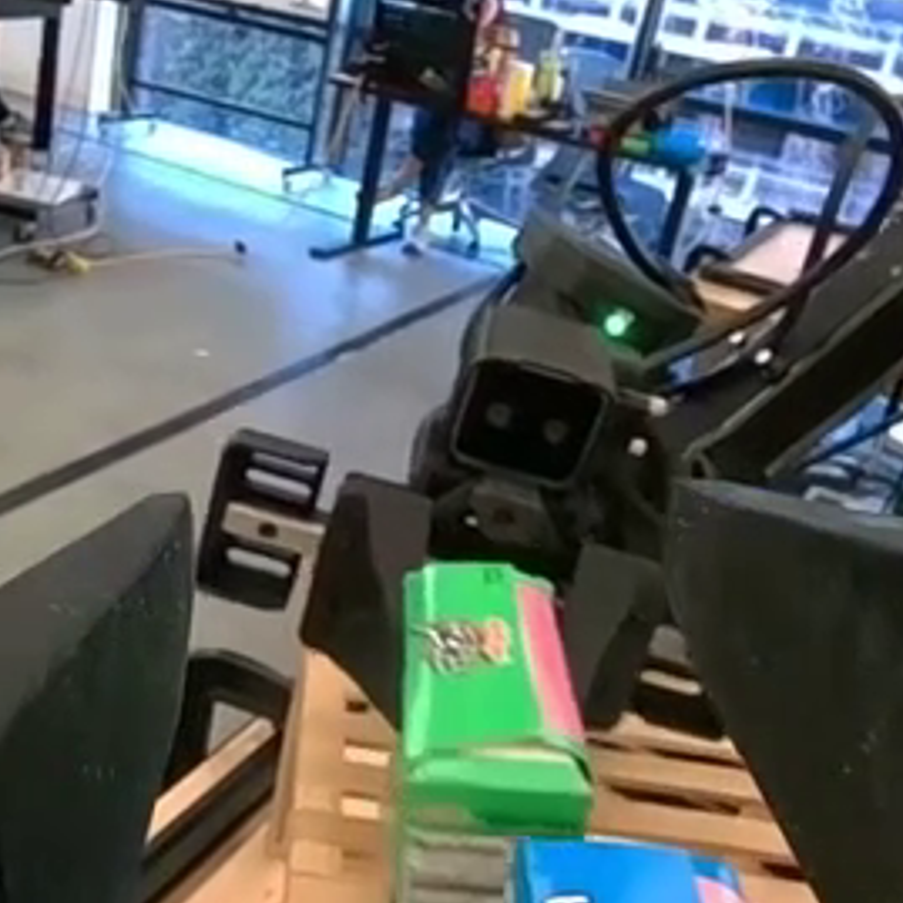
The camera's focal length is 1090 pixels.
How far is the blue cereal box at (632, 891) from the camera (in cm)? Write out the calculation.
Physical size ~ 3.8 cm
Edges: (515, 891), (736, 891)
Apparent size = 736 - 515 = 221 px
Distance = focal length * physical size / apparent size = 1090 * 3.8 / 221 = 18.7 cm
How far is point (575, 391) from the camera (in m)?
0.360
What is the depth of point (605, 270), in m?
0.423
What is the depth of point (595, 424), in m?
0.362
